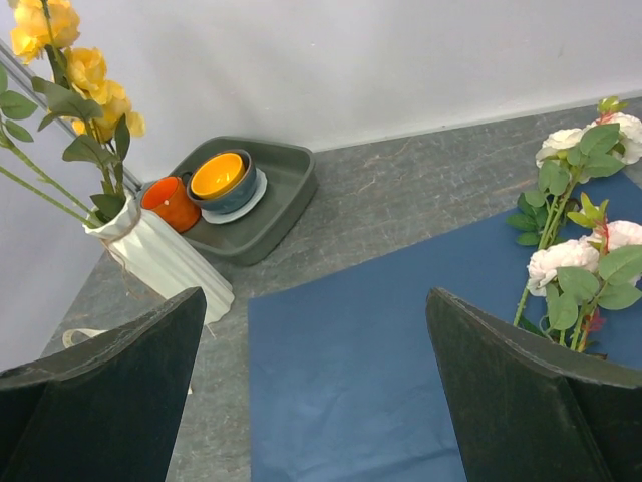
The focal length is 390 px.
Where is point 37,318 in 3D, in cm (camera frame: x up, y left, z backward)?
(-16.0, 58.6, -80.7)

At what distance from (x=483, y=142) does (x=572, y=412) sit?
2.160ft

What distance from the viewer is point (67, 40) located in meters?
0.345

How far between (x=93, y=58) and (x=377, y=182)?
0.451 m

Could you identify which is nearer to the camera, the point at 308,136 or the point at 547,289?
the point at 547,289

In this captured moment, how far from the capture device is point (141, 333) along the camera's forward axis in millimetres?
99

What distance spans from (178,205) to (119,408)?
2.363 feet

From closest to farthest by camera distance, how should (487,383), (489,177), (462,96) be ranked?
(487,383), (489,177), (462,96)

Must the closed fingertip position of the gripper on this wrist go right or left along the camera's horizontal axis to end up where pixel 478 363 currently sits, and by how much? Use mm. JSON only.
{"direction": "right", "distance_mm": 43}

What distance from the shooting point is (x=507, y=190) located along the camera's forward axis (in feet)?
1.877

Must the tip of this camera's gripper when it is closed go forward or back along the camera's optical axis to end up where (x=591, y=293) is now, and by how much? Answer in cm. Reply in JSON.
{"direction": "forward", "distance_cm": 24.6}

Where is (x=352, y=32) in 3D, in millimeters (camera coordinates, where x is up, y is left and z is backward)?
(338, -54, -630)

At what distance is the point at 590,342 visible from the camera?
0.405 m

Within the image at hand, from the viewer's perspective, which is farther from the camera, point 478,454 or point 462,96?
point 462,96

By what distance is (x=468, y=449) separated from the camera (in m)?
0.110

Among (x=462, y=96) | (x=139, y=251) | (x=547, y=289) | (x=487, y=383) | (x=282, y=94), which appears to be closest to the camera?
(x=487, y=383)

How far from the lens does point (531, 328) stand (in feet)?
1.436

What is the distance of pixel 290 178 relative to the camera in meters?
0.767

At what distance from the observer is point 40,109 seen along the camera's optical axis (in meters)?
0.835

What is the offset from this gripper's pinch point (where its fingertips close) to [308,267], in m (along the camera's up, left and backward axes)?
(-0.020, 0.015, -0.477)

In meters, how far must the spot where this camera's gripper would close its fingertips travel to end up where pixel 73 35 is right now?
0.359

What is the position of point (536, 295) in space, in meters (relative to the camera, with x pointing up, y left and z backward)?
(-0.063, -0.257, -0.460)

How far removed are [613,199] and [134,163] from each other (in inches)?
38.98

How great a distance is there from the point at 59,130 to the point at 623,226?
3.429 ft

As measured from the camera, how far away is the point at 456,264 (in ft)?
1.736

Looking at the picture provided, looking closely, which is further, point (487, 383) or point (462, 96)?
point (462, 96)

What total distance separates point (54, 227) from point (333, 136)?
638 millimetres
